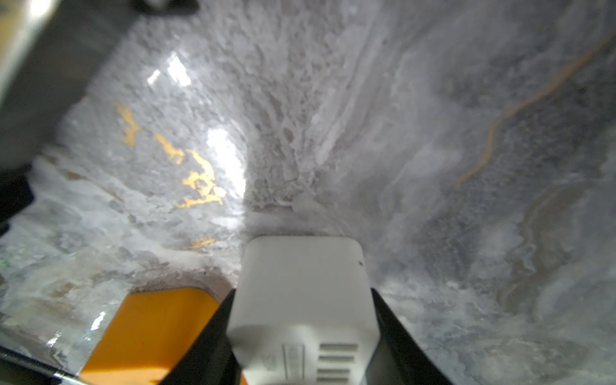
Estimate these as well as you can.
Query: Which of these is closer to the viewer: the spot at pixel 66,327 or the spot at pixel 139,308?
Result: the spot at pixel 139,308
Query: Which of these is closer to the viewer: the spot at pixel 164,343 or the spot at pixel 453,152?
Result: the spot at pixel 453,152
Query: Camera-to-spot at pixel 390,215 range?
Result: 3.0 in
